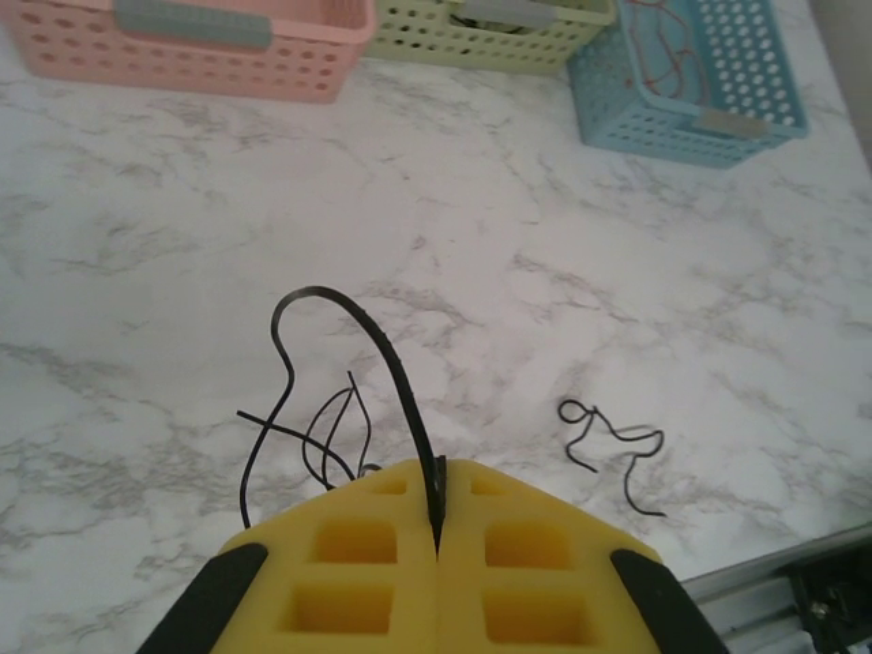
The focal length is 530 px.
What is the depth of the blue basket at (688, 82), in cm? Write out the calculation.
Real span: about 22.0 cm
Opposite edges: (571, 83), (795, 83)
Span in pixels = 795 - 571 = 224 px
Distance from the camera = focal length * real span / span in pixels = 530 * 22.0 / 224 = 52.1 cm
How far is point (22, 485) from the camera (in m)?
0.271
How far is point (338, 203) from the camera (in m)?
0.382
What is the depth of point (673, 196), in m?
0.519
